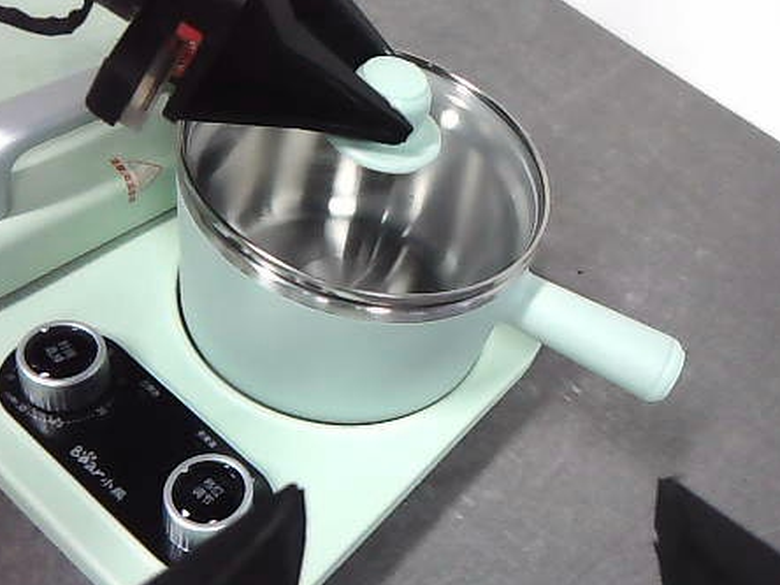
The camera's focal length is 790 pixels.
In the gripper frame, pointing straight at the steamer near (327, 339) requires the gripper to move down.
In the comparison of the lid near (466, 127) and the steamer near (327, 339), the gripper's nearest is the steamer.
